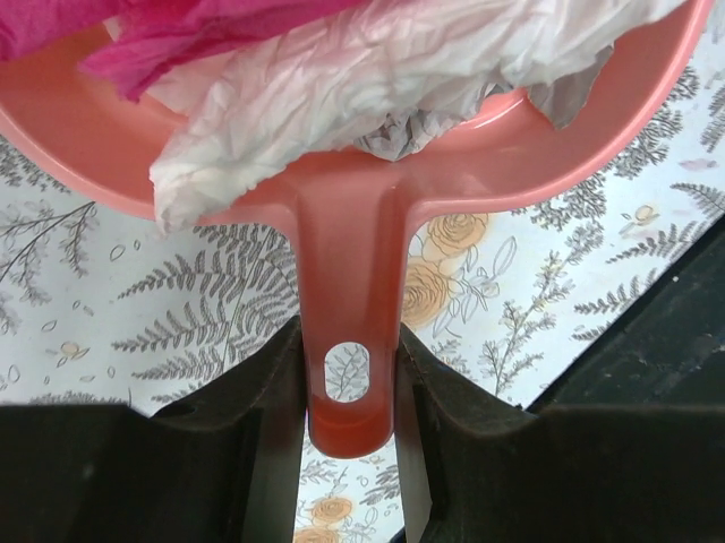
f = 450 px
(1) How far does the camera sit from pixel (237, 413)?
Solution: 72 mm
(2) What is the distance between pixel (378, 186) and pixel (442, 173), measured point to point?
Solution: 17 mm
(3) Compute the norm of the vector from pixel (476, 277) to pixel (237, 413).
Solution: 162 mm
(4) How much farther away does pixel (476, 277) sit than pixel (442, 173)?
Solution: 107 mm
